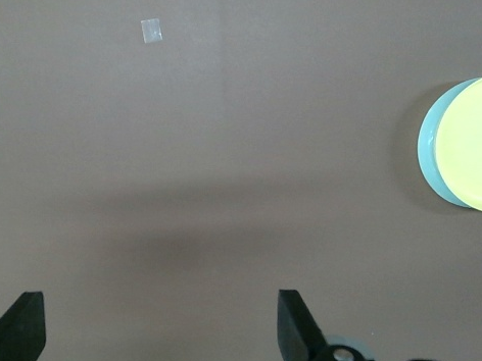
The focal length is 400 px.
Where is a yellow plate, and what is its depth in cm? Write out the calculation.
Pixel: (479, 142)
Opposite edges: (472, 84), (472, 206)
Size in pixels = 206 - 84 = 122 px
Real size ≈ 16.2 cm
Distance from the camera = focal length × real size / size in pixels = 400 × 16.2 / 122 = 53.1 cm
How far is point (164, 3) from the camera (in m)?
0.526
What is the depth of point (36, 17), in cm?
53.3
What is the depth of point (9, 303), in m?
0.585
